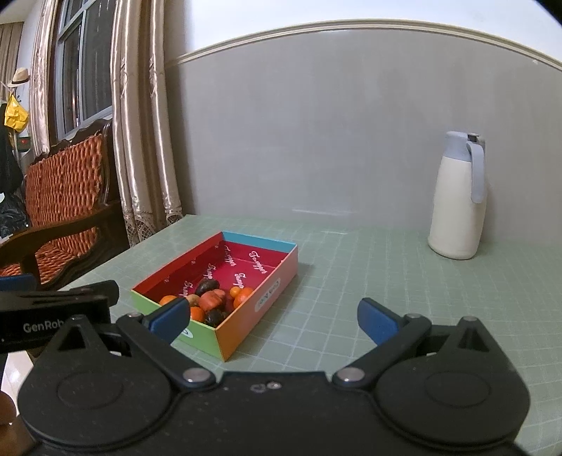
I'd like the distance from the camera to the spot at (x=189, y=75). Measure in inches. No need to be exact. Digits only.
27
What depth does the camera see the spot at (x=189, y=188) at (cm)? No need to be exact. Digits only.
85
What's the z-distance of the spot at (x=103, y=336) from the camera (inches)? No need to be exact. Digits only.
3
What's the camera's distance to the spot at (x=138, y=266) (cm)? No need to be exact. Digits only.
51
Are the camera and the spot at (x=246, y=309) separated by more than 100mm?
yes
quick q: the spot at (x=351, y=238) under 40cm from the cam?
no
